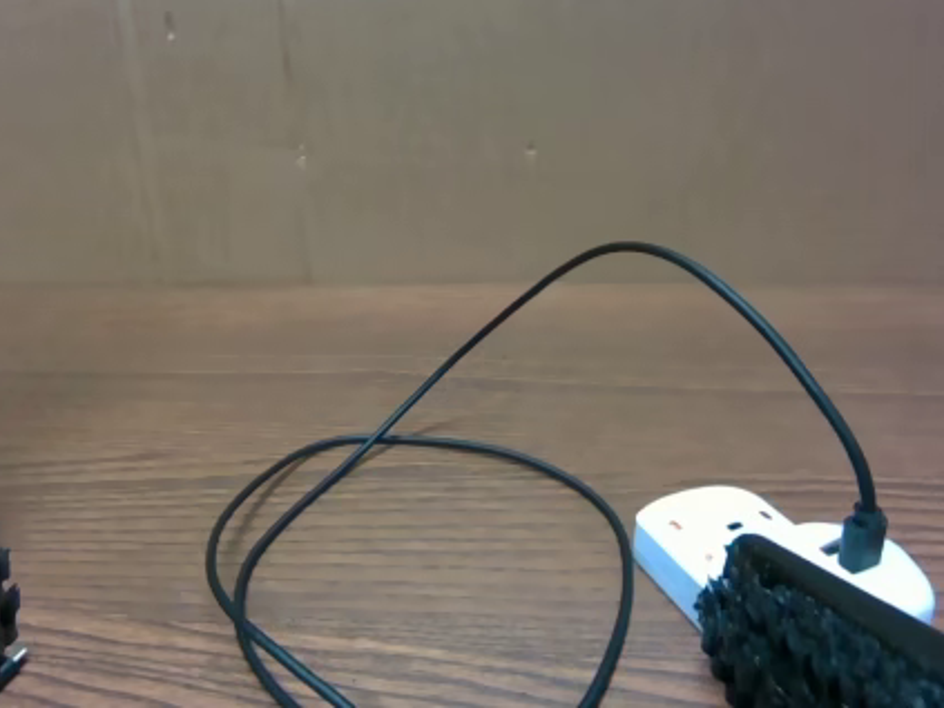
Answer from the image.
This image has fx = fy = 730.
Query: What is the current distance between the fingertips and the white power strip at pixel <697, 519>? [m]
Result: The gap is 0.268 metres.
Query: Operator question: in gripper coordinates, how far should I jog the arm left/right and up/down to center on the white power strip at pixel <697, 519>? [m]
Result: It's 0.141 metres right and 0.145 metres down.
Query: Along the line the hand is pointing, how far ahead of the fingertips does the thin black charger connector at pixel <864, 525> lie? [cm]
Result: Estimated 11.2 centimetres.
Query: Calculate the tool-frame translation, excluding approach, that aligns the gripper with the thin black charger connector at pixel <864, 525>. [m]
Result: Go 0.160 metres right and 0.092 metres down.
